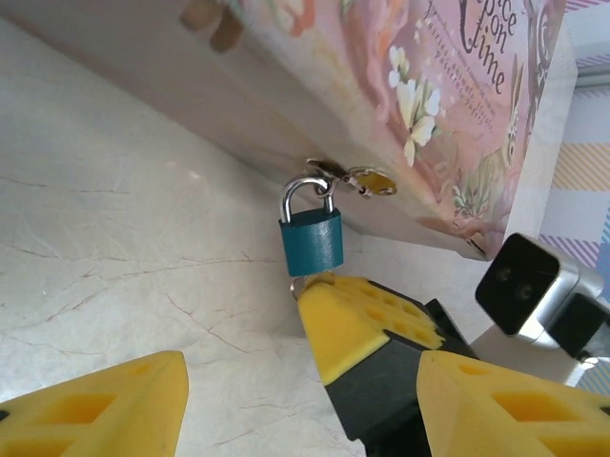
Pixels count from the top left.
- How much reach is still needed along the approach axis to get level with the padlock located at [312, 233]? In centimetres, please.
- Approximately 6.0 centimetres
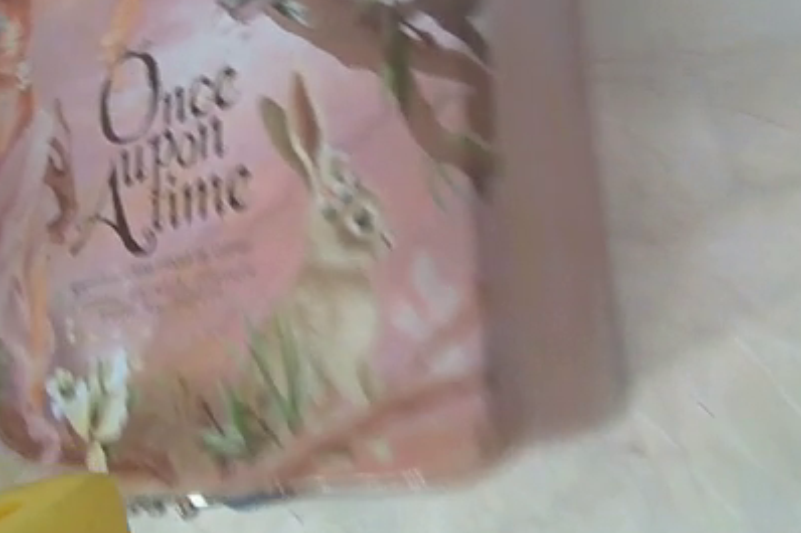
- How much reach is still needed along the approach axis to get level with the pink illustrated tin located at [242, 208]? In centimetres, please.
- Approximately 10.8 centimetres
